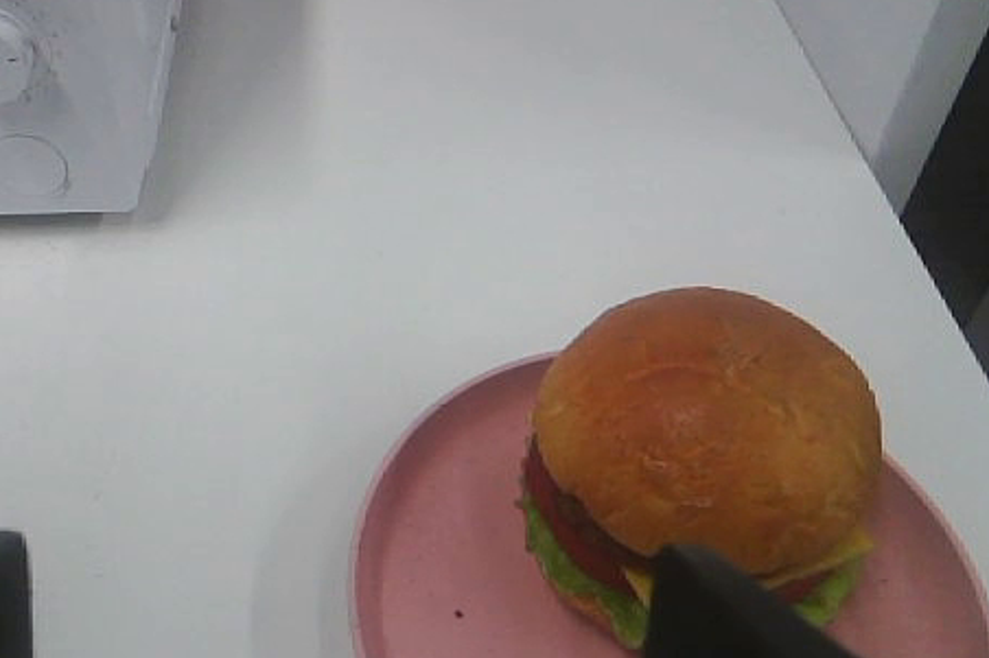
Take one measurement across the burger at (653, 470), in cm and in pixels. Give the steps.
Real span: about 12.0 cm
Opposite edges: (521, 486), (880, 443)
Span in pixels = sqrt((880 - 521)^2 + (486 - 443)^2) = 362 px
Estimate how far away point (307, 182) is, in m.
0.55
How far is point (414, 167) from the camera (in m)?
0.56
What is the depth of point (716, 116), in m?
0.58
